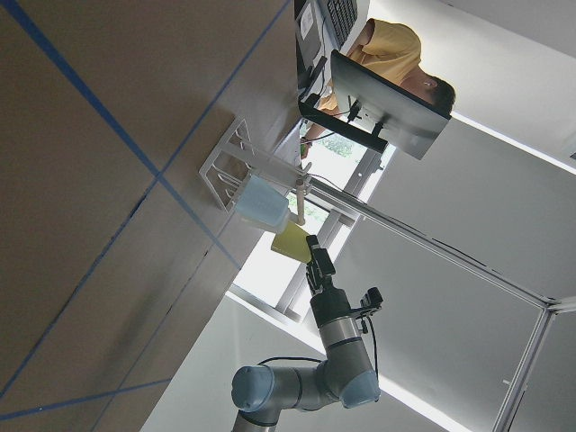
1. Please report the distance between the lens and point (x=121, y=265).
0.663 m.
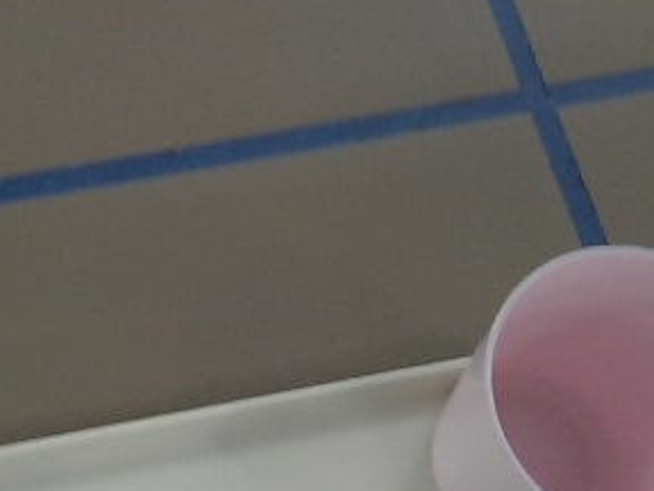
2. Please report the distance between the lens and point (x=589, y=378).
0.324 m.
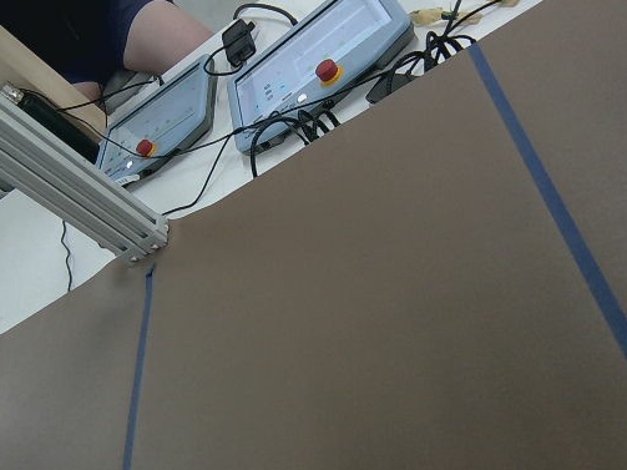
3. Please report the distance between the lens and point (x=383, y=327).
0.413 m.
